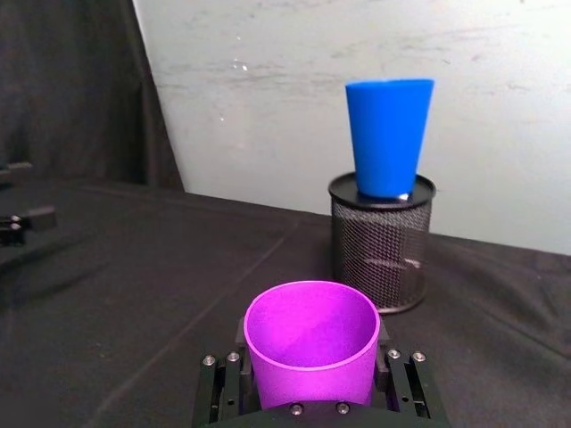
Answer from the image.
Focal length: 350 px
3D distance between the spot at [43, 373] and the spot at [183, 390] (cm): 11
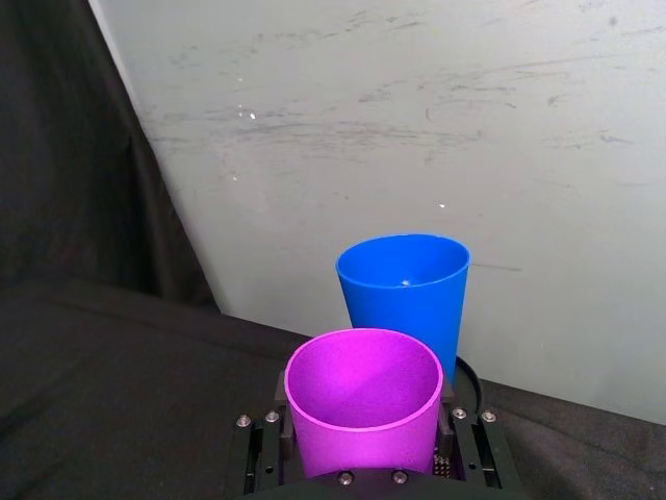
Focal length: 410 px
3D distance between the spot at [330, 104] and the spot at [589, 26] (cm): 33
